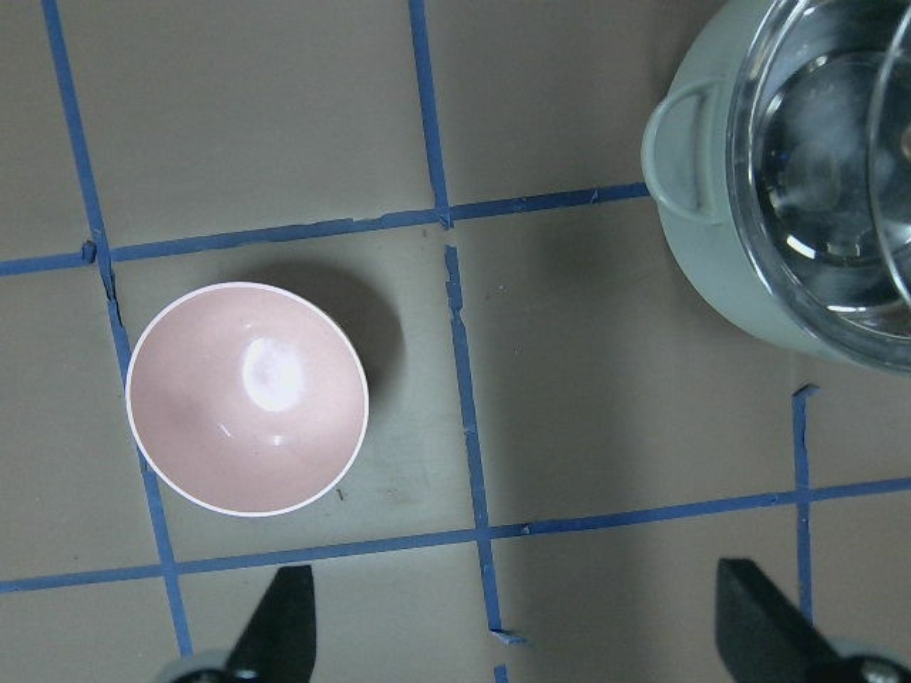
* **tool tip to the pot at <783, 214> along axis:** 0.258 m
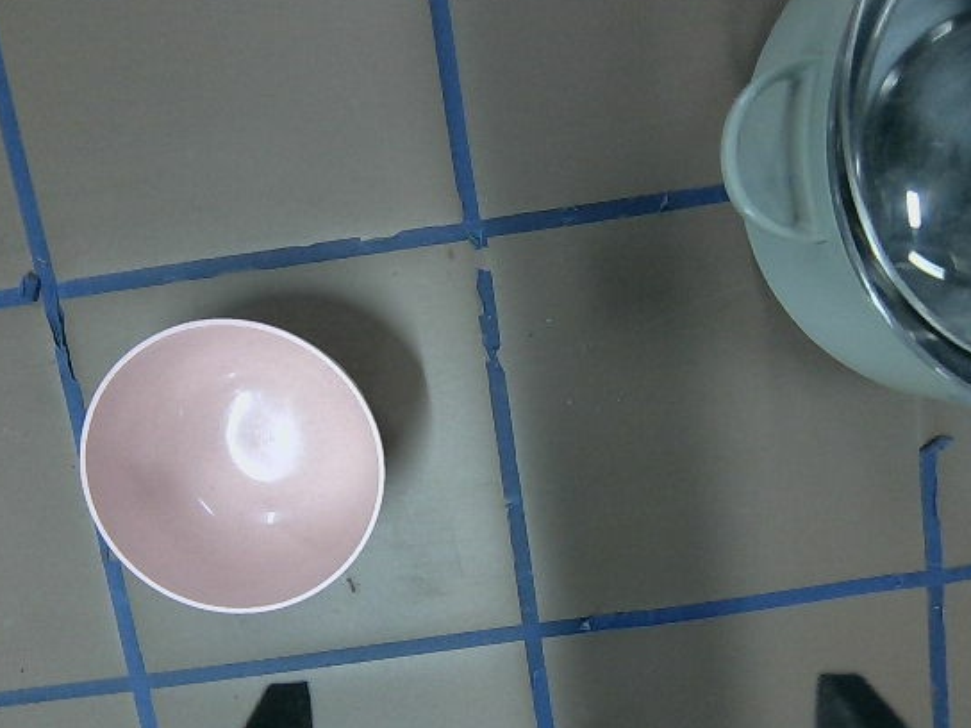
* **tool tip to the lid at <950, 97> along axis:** 0.256 m
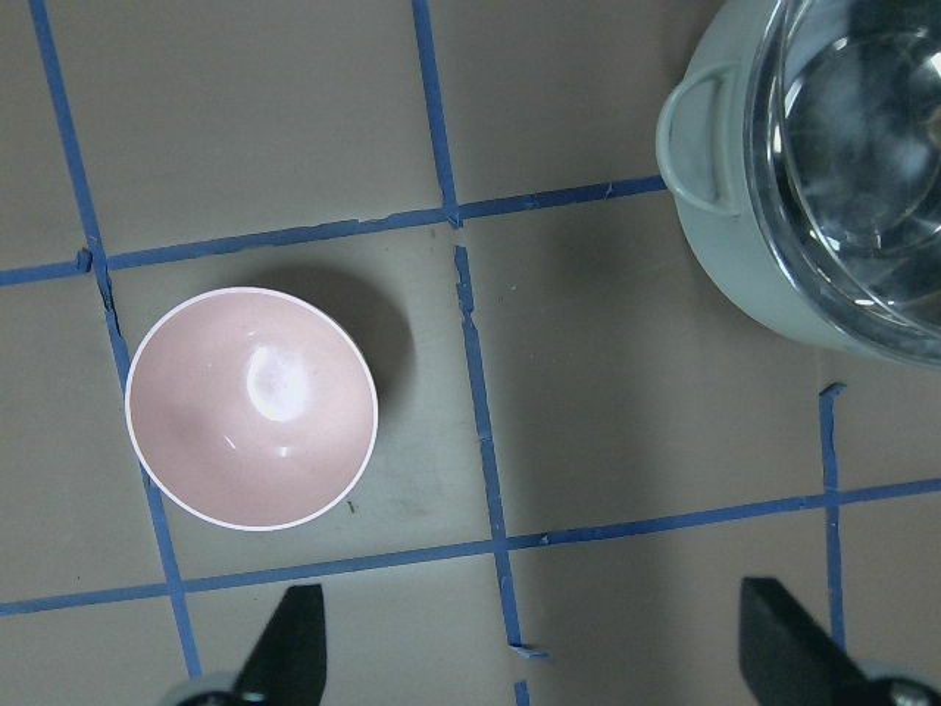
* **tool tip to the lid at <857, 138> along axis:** 0.258 m
